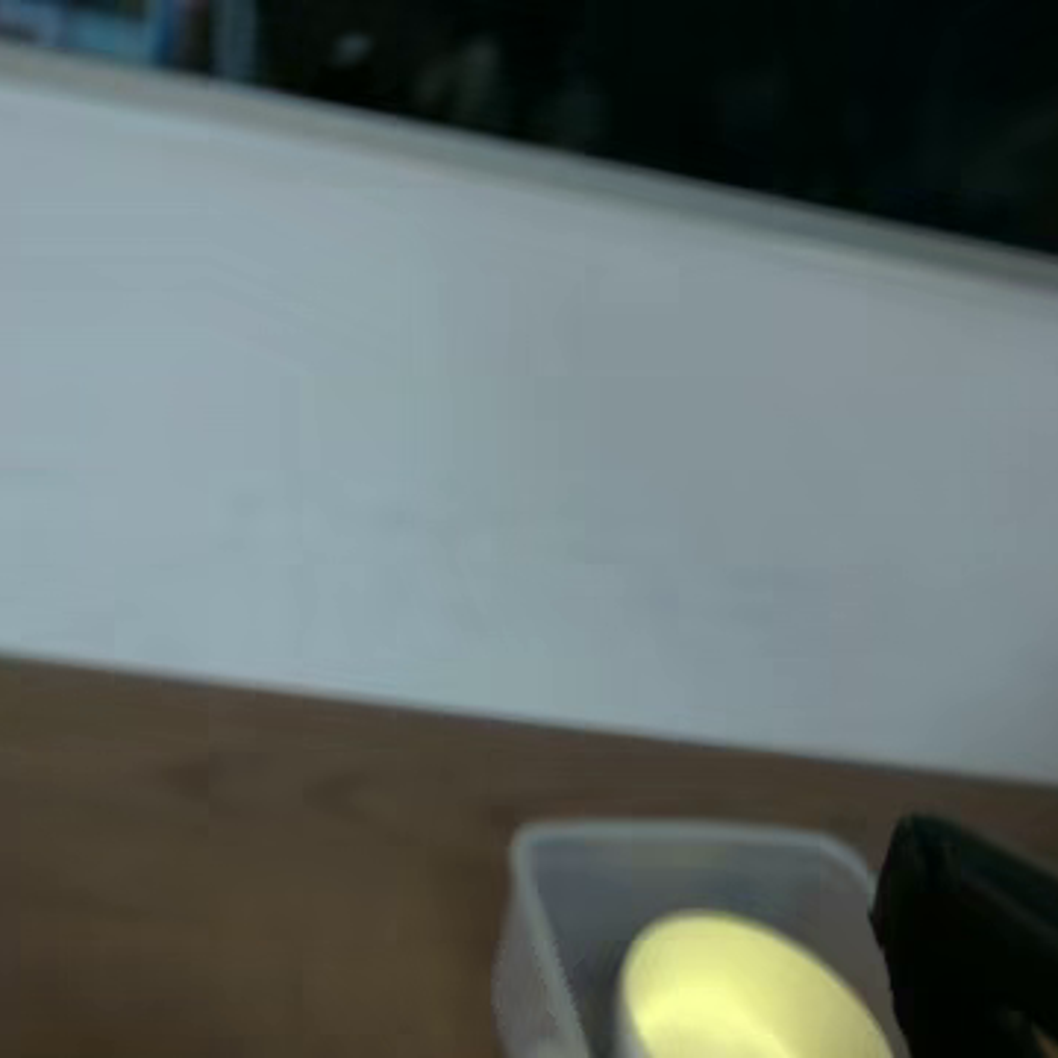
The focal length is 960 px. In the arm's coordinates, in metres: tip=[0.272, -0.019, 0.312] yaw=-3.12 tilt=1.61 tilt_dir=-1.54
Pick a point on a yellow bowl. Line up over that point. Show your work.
Yellow bowl: at (733, 994)
Going straight down, the gripper lands: below the picture
Gap right in the picture ≈ 0.226 m
Gap up in the picture ≈ 0.254 m
Picture right, in the arm's axes = (cos(yaw), sin(yaw)) = (cos(-3.12), sin(-3.12)) = (-1.000, -0.022)
Picture up, in the arm's axes = (-sin(yaw), cos(yaw)) = (0.022, -1.000)
Move = gap right × picture right + gap up × picture up = 0.226 × (-1.000, -0.022) + 0.254 × (0.022, -1.000) = (-0.220, -0.259) m
Target = tip + move = (0.272, -0.019) + (-0.220, -0.259) = (0.052, -0.278) m
Length of the move = √((-0.220)² + (-0.259)²) = 0.340 m
Already lined up (within 0.02 m)? 0.340 ≥ 0.02, so no
